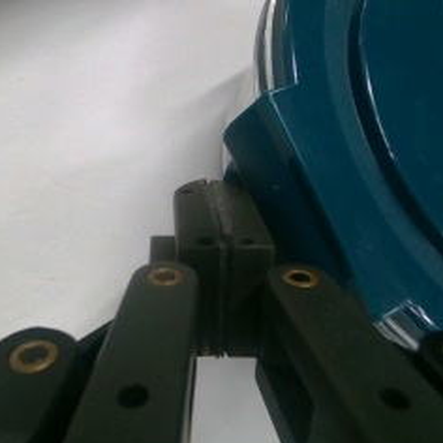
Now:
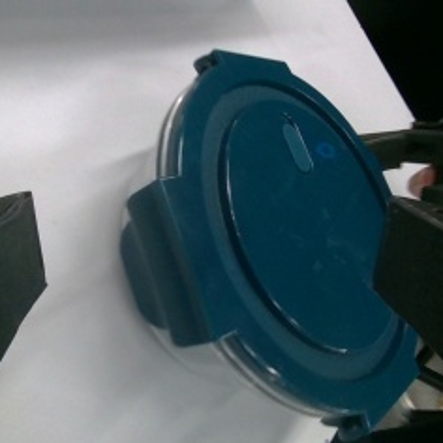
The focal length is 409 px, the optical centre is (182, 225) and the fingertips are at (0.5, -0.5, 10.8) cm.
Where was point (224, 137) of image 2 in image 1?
[353, 20]
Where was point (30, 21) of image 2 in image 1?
out of view
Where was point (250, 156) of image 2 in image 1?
[397, 41]
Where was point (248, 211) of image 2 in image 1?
[403, 120]
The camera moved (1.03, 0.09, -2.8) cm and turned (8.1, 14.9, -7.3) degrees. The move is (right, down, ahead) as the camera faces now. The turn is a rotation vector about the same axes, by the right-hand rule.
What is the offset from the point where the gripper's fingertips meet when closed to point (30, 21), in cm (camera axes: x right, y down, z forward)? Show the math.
Match in image 1: out of view, so can't triangulate
Estimated depth: about 19.8 cm
Right of the camera = (x - centre x) * depth / focal length = (30 - 182) * 19.8 / 409 = -7.4 cm
Down from the camera = (y - centre y) * depth / focal length = (21 - 225) * 19.8 / 409 = -9.9 cm
From the fingertips = (right, down, depth) - fingertips = (-7.4, -9.9, 19.8) - (0.5, -0.5, 10.8) = (-7.9, -9.4, 9.0) cm
Between the fingers? no
